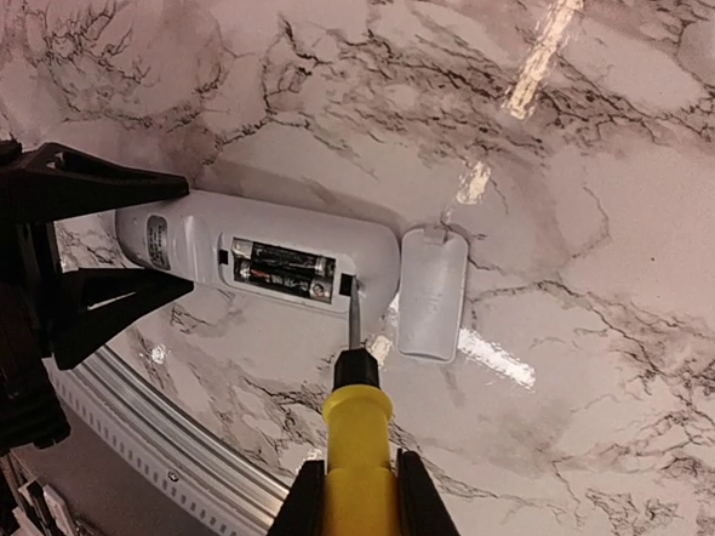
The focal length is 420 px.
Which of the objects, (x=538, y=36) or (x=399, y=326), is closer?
(x=538, y=36)

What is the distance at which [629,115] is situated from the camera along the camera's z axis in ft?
0.425

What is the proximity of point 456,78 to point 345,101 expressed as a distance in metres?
0.047

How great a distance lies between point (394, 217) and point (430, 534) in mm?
132

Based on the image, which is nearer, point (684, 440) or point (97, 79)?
point (684, 440)

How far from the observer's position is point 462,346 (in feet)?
0.594

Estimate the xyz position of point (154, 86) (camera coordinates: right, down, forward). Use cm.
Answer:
(-11.1, -9.9, 19.6)

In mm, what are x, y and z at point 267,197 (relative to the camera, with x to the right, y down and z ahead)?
(-42, -33, 192)

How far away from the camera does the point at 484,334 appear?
0.176 m

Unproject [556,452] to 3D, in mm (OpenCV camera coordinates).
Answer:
(101, 93, 181)

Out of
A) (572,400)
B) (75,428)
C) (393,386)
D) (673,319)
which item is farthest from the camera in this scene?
(75,428)

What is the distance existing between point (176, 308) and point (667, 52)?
280mm

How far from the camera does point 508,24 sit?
135 millimetres

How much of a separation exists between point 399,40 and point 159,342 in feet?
0.746

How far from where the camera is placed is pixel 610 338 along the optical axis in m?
0.157

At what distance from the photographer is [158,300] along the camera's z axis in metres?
0.184

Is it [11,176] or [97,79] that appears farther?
[97,79]

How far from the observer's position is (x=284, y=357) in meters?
0.217

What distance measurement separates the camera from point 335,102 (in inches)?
6.60

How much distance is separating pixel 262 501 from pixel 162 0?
1.087ft

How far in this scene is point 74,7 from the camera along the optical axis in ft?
0.658

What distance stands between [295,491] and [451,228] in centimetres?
12.2

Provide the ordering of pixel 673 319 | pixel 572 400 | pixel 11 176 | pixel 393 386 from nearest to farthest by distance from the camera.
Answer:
1. pixel 11 176
2. pixel 673 319
3. pixel 572 400
4. pixel 393 386
